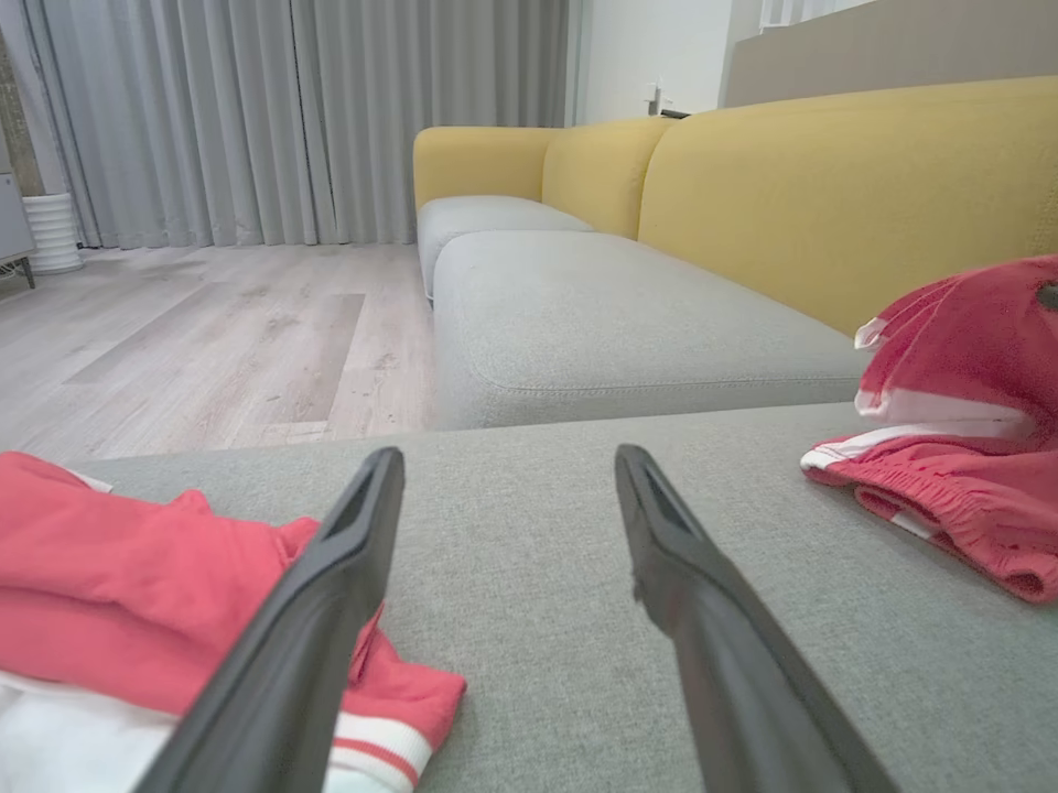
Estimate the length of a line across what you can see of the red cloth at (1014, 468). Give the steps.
Physical size: about 16.0 cm
Edge pixels: (976, 271), (1040, 601)
Size in pixels = sqrt((1040 - 976)^2 + (601 - 271)^2) = 336 px
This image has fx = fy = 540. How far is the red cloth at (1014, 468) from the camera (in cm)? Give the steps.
Depth = focal length * physical size / size in pixels = 540 * 16.0 / 336 = 25.7 cm
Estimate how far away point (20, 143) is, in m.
2.32
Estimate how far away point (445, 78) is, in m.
3.09
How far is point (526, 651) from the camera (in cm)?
21.1
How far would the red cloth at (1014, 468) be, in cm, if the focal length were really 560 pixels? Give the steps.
Depth = focal length * physical size / size in pixels = 560 * 16.0 / 336 = 26.7 cm
